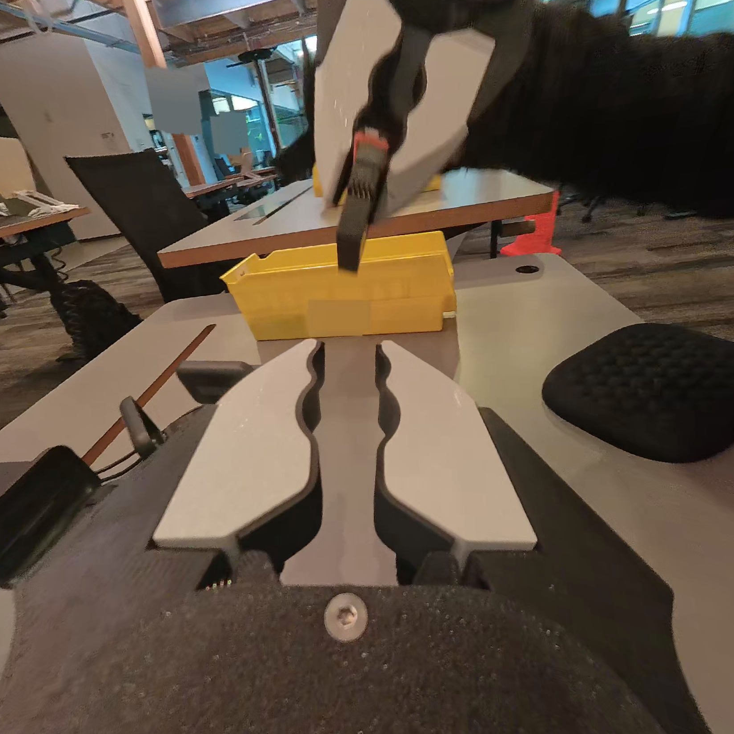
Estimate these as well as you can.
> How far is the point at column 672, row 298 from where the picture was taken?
1840 mm.
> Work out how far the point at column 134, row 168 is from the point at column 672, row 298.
2404 mm.
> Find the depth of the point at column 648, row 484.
250 mm.
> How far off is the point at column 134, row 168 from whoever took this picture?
1189 mm.
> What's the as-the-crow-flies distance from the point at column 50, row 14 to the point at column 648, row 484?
7419 mm.
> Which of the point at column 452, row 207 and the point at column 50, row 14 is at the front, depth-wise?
The point at column 452, row 207.
